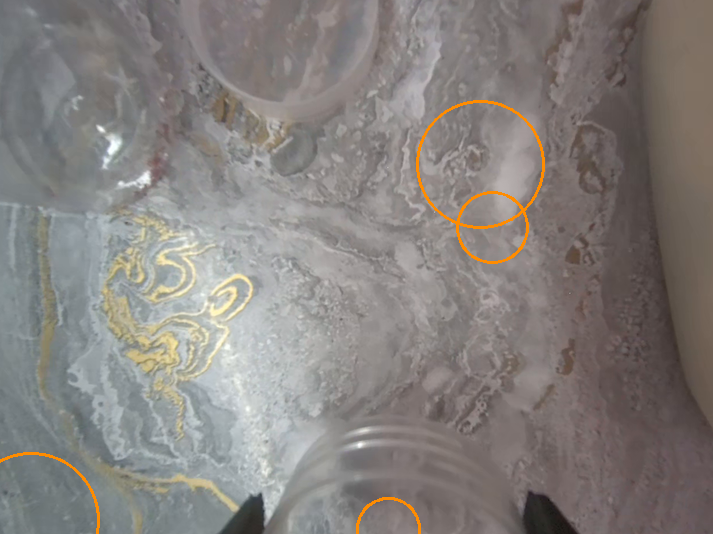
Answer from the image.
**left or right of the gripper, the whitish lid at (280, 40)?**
Left

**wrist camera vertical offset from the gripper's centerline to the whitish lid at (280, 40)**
4 inches up

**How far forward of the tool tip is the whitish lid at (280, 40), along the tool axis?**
Approx. 3 inches

